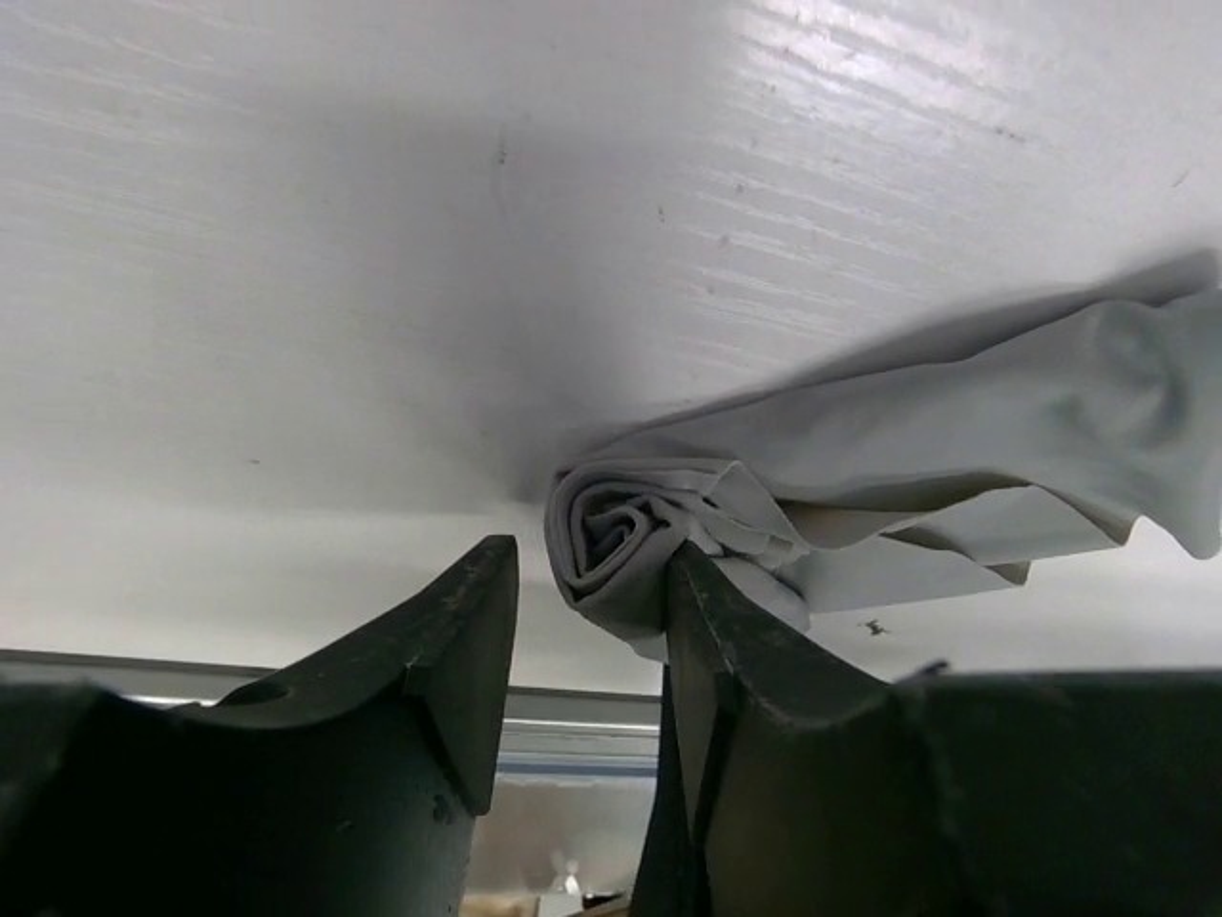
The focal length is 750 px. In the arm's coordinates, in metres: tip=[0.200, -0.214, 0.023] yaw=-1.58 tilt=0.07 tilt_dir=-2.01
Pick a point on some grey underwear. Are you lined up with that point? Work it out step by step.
Grey underwear: at (955, 428)
Going straight down, the gripper lands at: (587, 550)
Error right in the image ≈ 0.067 m
Error up in the image ≈ 0.028 m
Image right, in the arm's axes = (cos(yaw), sin(yaw)) = (cos(-1.58), sin(-1.58)) = (-0.009, -1.000)
Image up, in the arm's axes = (-sin(yaw), cos(yaw)) = (1.000, -0.009)
Move = error right × image right + error up × image up = 0.067 × (-0.009, -1.000) + 0.028 × (1.000, -0.009) = (0.027, -0.067) m
Target = tip + move = (0.200, -0.214) + (0.027, -0.067) = (0.227, -0.281) m
Distance to move = √(0.027² + (-0.067)²) = 0.072 m
Lined up (within 0.02 m)? 0.072 ≥ 0.02, so no
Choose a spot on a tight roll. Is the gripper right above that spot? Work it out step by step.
Tight roll: at (621, 535)
Going straight down, the gripper lands at: (587, 550)
Error right in the image ≈ 0.007 m
Error up in the image ≈ 0.007 m
Image right, in the arm's axes = (cos(yaw), sin(yaw)) = (cos(-1.58), sin(-1.58)) = (-0.009, -1.000)
Image up, in the arm's axes = (-sin(yaw), cos(yaw)) = (1.000, -0.009)
Move = error right × image right + error up × image up = 0.007 × (-0.009, -1.000) + 0.007 × (1.000, -0.009) = (0.007, -0.007) m
Target = tip + move = (0.200, -0.214) + (0.007, -0.007) = (0.207, -0.221) m
Distance to move = √(0.007² + (-0.007)²) = 0.010 m
Lined up (within 0.02 m)? 0.010 < 0.02, so yes
